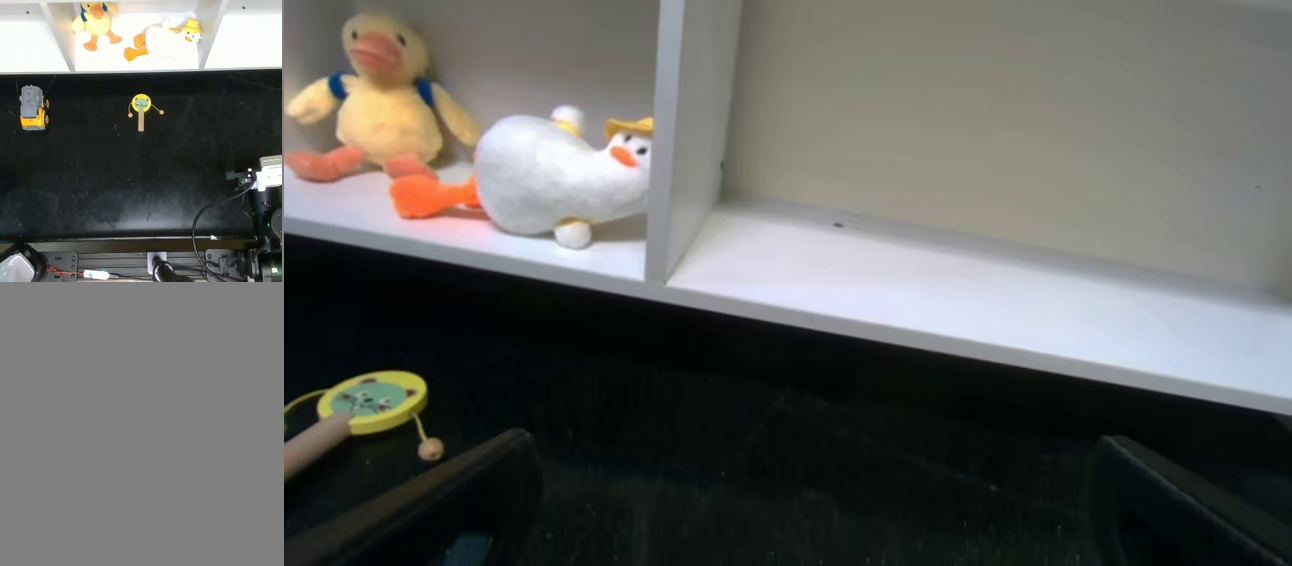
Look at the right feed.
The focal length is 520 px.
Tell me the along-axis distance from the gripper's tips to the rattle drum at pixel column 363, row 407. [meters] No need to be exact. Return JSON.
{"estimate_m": 0.14}
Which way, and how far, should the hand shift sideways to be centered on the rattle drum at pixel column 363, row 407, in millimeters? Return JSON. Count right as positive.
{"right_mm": -240}
